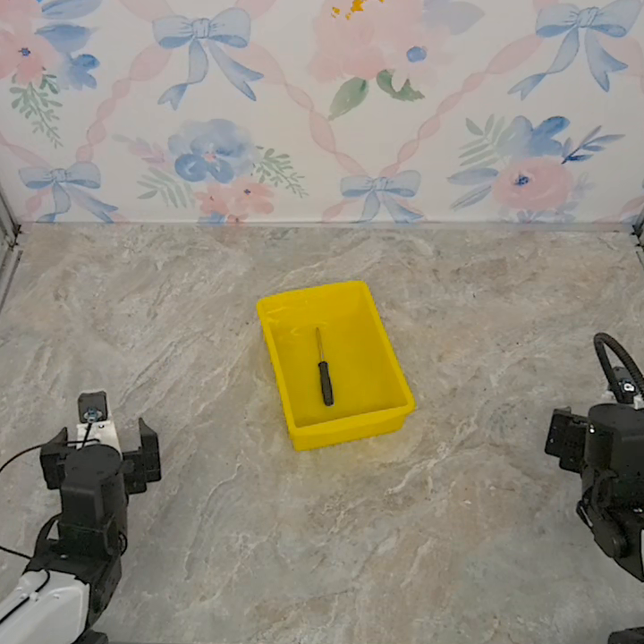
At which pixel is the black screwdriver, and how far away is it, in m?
(324, 366), 1.026 m
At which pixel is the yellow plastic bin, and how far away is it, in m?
(373, 395), 0.988 m
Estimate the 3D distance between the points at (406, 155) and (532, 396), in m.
0.449
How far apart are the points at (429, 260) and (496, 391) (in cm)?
27.4
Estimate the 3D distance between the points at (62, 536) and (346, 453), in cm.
41.3
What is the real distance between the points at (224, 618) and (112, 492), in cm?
25.5
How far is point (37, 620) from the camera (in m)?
0.551
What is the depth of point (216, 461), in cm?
94.4
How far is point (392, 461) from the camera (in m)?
0.944
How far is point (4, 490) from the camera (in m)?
0.917
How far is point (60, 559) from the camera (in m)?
0.666
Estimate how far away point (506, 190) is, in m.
1.198
